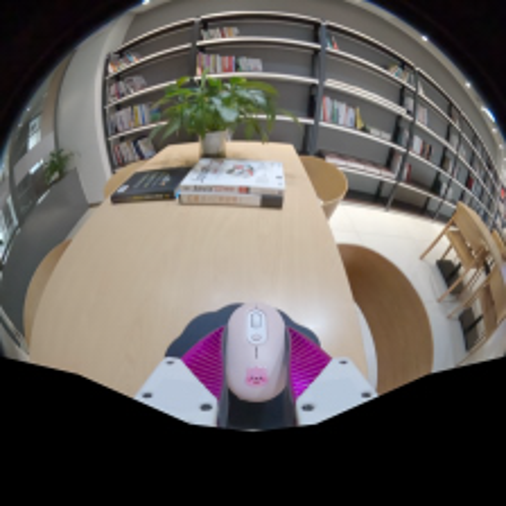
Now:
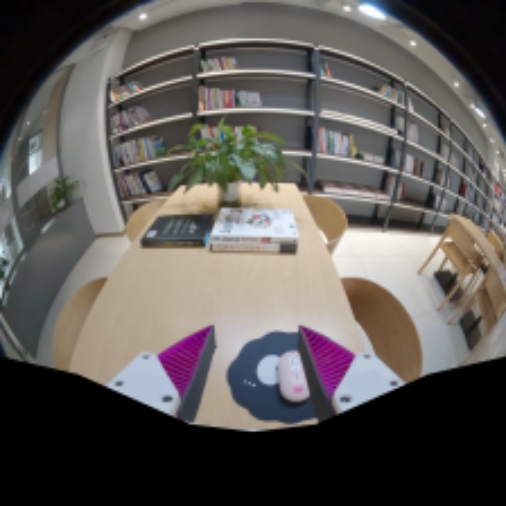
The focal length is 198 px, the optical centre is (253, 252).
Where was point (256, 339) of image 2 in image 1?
[210, 313]
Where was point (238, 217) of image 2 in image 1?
[216, 168]
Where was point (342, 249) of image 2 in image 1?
[341, 222]
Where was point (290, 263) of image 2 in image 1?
[272, 218]
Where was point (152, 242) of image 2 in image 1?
[121, 197]
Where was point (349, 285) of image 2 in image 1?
[347, 254]
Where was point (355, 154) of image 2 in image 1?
[361, 127]
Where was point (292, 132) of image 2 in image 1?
[295, 100]
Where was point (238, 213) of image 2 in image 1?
[218, 163]
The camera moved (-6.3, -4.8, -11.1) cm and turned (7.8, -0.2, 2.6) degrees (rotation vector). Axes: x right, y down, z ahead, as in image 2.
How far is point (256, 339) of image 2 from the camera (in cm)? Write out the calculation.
Same point in image 1: (210, 313)
Lens distortion: too large to triangulate
Depth ≈ 37.4 cm
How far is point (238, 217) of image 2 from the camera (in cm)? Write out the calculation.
Same point in image 1: (216, 168)
Lens distortion: too large to triangulate
Depth ≈ 67.6 cm
